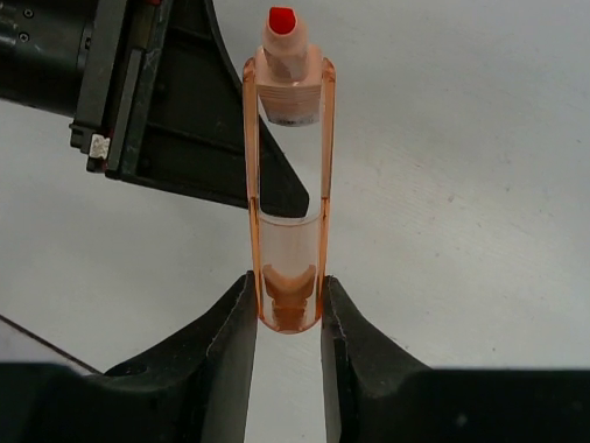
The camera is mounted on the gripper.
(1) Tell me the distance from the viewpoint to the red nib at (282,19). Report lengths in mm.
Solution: 110 mm
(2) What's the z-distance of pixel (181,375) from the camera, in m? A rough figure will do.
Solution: 0.07 m
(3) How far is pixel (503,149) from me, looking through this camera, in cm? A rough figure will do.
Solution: 38 cm
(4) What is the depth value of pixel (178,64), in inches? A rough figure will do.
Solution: 7 in
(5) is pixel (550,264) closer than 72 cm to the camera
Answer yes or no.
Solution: yes
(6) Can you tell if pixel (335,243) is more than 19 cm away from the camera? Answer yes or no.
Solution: yes
